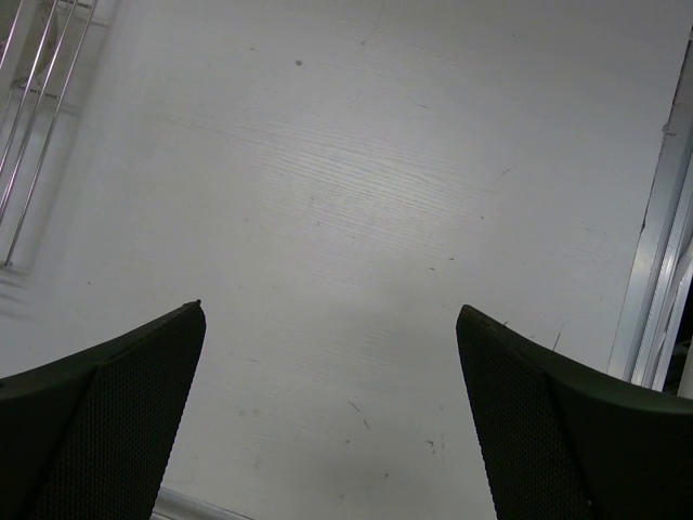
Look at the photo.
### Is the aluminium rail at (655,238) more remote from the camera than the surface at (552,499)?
Yes

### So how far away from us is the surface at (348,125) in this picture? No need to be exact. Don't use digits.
Forty-five centimetres

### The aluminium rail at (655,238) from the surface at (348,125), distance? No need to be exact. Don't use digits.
Thirty-three centimetres

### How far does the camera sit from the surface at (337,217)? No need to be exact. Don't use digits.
Forty-five centimetres

